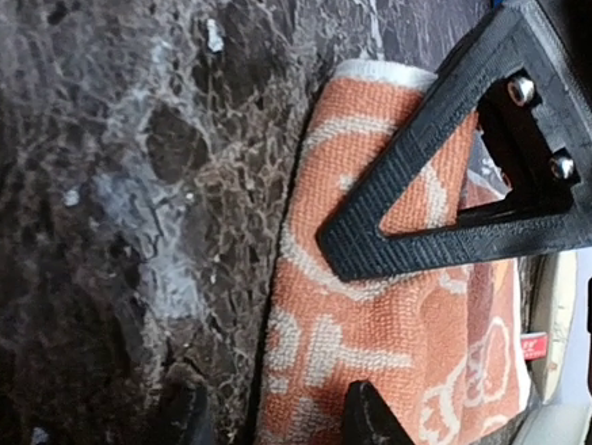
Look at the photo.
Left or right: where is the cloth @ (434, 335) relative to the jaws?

right

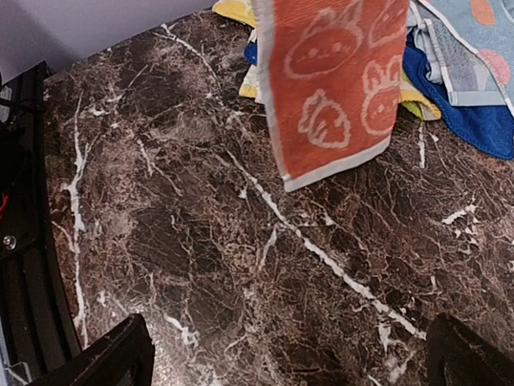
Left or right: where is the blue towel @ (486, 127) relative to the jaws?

right

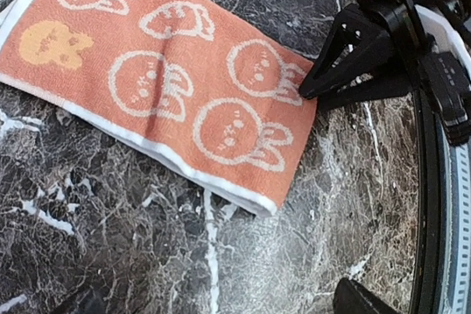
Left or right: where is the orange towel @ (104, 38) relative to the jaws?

left

